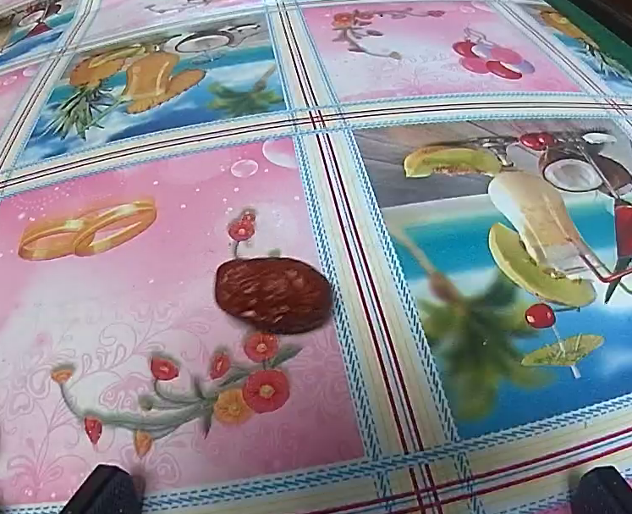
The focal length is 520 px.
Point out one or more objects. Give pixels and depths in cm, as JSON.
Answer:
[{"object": "red date", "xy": [271, 295], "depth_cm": 14.6}]

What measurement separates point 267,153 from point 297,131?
17 millimetres

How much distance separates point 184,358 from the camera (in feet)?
0.439

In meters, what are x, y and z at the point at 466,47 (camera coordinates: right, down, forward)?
(0.077, -0.113, 0.255)

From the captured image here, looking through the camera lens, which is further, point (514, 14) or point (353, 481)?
point (514, 14)

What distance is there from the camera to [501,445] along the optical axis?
11.2 cm

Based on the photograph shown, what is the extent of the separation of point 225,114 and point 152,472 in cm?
15.0

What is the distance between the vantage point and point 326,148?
0.192 metres

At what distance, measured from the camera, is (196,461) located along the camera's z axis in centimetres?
11.4

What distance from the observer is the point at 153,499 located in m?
0.108

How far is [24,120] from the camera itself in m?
0.232

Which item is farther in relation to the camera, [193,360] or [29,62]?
[29,62]

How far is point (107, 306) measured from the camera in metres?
0.148

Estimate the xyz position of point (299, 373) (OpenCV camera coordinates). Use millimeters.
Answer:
(-4, 29, 129)

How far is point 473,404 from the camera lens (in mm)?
120

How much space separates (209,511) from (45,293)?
0.092 metres

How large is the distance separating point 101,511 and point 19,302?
0.090 m

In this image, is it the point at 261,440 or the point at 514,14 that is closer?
the point at 261,440
